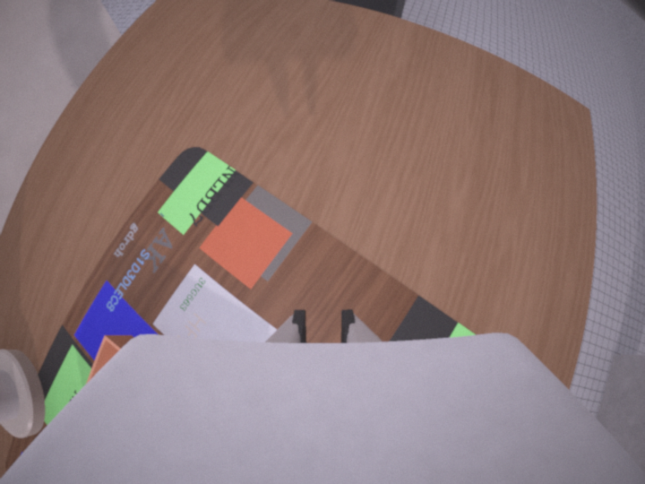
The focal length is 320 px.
Question: Please estimate how far the spot at pixel (625, 185) lies from the spot at pixel (15, 169). Give it in mm. Leave out the unit.
Answer: 2265

Question: Does the spot at pixel (495, 107) sit beyond the 140mm mark from the camera?
Answer: Yes

Question: Which one's nearer, the spot at pixel (625, 185) or the spot at pixel (15, 169)?
Answer: spot at pixel (15, 169)

Question: Find the distance between the spot at pixel (354, 139) and the camera. Give it in mm. Leave out the unit.
Answer: 250

Question: With the spot at pixel (334, 237) as zero, what's the depth of the spot at pixel (69, 51), in mm? Leave out the unit.
Answer: 140

Question: What's the depth to the spot at pixel (6, 262), in mm? Leave out the unit.
Answer: 222

